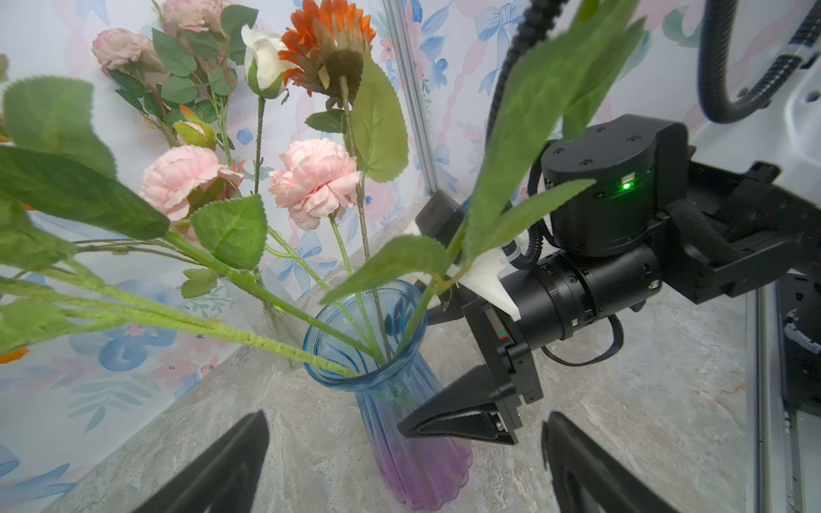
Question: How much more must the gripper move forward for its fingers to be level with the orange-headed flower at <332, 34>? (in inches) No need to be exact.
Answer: 9 in

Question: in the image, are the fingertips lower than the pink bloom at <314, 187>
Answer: yes

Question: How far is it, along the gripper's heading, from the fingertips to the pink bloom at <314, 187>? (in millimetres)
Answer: 169 mm

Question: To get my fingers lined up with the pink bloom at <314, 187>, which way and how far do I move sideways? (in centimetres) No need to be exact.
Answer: left: 7 cm

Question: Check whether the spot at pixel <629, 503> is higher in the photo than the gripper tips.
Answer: no

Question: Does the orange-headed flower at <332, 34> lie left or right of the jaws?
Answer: left

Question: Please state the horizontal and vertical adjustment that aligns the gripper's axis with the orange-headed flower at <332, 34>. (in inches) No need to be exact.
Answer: left: 2 in / up: 6 in

